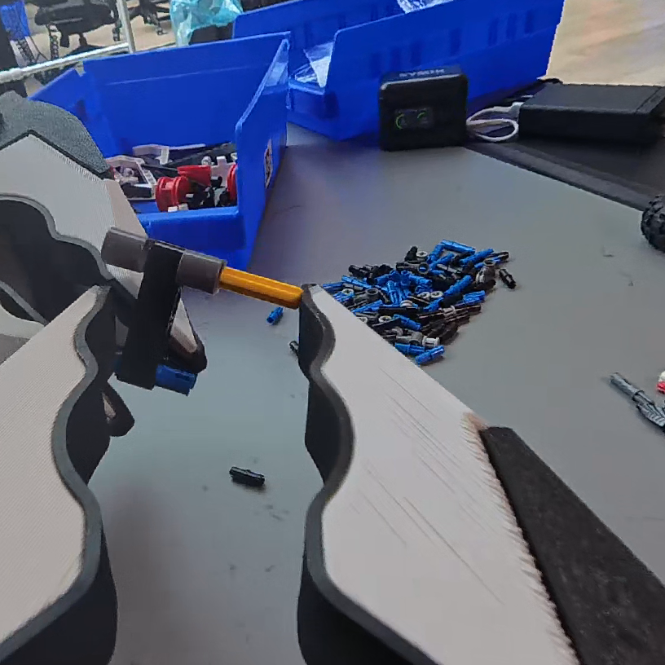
Query: Estimate how far from the lens the spot at pixel (441, 50) is. Answer in inches. Digits only.
Result: 26.7
Query: What's the depth of the spot at pixel (345, 179) in this frame, in inches? Digits only.
Result: 23.1
Query: Compute the depth of the spot at pixel (94, 358) in camera coordinates. Answer in inches. Digits only.
Result: 4.1
Query: what depth is the spot at pixel (385, 420) at
Answer in inches. Digits only.
Result: 3.9
Query: How far away from the viewer does the spot at pixel (654, 116) sit, in inches? Digits only.
Result: 23.0
